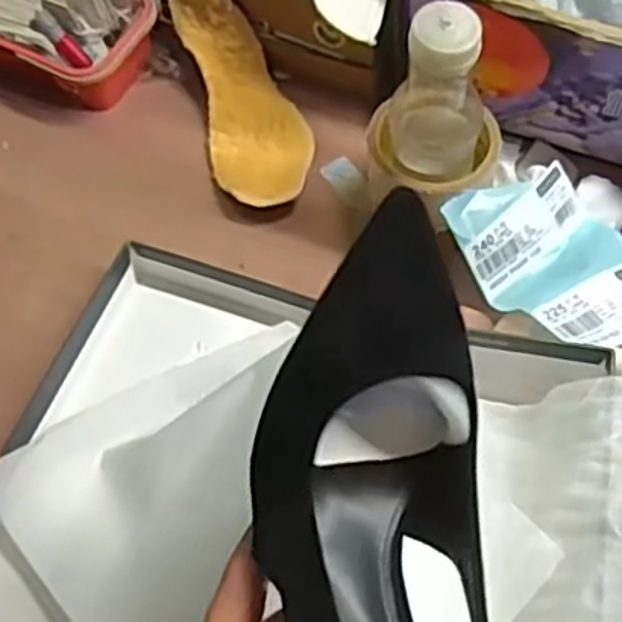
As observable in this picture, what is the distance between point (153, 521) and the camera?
1.725ft

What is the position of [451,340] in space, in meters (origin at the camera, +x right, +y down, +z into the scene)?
(0.052, 0.011, 0.321)

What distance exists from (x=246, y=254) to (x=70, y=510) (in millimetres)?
214

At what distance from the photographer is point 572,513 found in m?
0.444

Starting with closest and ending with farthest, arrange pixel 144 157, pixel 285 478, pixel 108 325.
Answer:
pixel 285 478 → pixel 108 325 → pixel 144 157

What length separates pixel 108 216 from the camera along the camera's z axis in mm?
657

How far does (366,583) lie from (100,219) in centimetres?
41.7

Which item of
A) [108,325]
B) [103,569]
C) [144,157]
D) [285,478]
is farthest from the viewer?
[144,157]

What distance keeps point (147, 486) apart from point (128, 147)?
0.282 m

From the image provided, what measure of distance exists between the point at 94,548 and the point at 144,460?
2.36 inches

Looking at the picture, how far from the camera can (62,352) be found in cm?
58.4

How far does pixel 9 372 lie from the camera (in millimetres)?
605

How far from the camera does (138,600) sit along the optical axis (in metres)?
0.512

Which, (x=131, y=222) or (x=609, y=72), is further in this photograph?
(x=131, y=222)

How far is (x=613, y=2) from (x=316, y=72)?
9.18 inches

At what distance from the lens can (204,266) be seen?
0.638 m

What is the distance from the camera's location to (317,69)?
69.0cm

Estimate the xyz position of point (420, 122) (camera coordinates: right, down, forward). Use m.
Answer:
(0.073, -0.125, 0.574)

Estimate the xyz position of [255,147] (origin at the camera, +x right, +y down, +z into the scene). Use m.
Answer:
(-0.041, -0.125, 0.672)

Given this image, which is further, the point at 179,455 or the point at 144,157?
the point at 144,157

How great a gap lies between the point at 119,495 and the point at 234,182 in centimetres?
23.9

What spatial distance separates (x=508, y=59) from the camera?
2.018 ft

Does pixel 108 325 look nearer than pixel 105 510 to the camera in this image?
No
